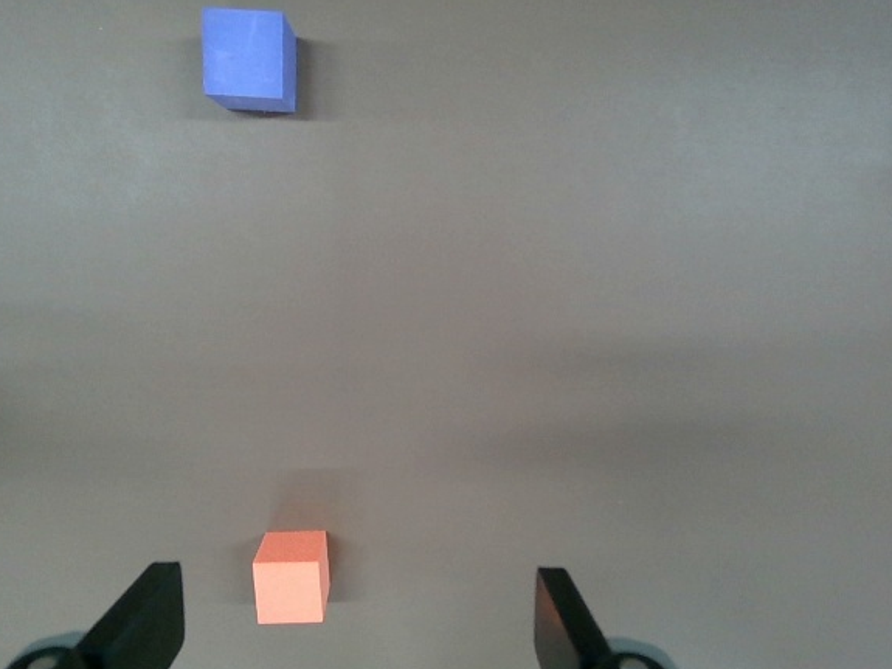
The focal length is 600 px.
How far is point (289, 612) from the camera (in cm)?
54.8
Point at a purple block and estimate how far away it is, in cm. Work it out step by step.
Pixel: (245, 59)
Opposite edges: (202, 60), (297, 60)
Span in pixels = 297 − 202 = 95 px
Physical span ≈ 7.2 cm
Depth = focal length × physical span / span in pixels = 600 × 7.2 / 95 = 45.5 cm
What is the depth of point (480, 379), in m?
0.56
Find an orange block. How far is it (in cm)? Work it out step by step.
Pixel: (289, 575)
Opposite edges: (289, 532), (293, 623)
Span in pixels = √((293 − 289)² + (623 − 532)²) = 91 px
Physical span ≈ 8.3 cm
Depth = focal length × physical span / span in pixels = 600 × 8.3 / 91 = 54.7 cm
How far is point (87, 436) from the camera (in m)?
0.57
